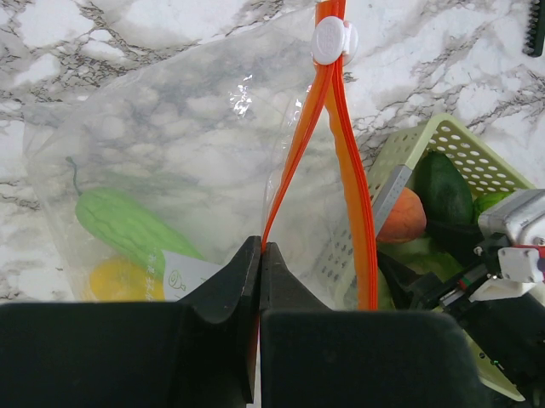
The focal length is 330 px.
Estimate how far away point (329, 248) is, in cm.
37.2
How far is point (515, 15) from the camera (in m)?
0.420
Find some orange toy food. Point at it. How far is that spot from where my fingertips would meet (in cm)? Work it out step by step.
Where the fingertips would meet: at (260, 250), depth: about 14.9 cm
Orange toy food: at (404, 225), depth: about 33.2 cm
Forward = object depth - fingertip depth = 33.2 - 14.9 = 18.3 cm
Right of the fingertips: about 13.6 cm
Down from the fingertips: about -0.1 cm
Total distance = sqrt(forward^2 + right^2 + down^2) = sqrt(18.3^2 + 13.6^2 + (-0.1)^2) = 22.8 cm
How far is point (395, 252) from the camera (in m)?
0.399
